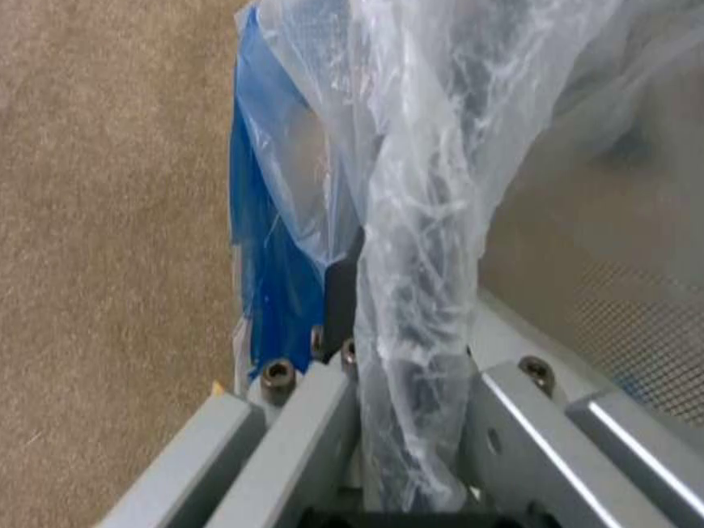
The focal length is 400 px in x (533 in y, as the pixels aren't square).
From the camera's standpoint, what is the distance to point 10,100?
38.3 cm

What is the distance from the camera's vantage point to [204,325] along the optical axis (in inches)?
15.49

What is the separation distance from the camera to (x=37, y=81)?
39.5 centimetres

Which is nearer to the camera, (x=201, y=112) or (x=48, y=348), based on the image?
(x=48, y=348)

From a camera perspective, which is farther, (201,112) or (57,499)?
(201,112)

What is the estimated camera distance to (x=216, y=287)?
40.5cm

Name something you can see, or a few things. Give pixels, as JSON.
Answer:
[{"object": "bag", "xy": [430, 205]}, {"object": "blue bin wall", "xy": [272, 287]}]

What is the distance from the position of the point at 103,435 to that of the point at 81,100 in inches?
10.28

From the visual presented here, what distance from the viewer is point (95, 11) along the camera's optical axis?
0.431 meters

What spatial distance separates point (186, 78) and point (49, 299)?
226 millimetres

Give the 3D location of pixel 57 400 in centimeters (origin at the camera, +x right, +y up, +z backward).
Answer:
(-26.2, -9.1, -34.1)

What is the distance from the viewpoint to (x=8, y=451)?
322mm

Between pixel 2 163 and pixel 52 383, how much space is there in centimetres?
17.2

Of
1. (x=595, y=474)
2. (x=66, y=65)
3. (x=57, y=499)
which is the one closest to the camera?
(x=595, y=474)

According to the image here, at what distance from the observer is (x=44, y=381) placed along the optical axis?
34.1cm

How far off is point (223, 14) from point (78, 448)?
39.2 cm

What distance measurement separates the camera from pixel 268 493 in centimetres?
6.6

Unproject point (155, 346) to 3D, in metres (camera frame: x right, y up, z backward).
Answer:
(-0.190, -0.060, -0.375)
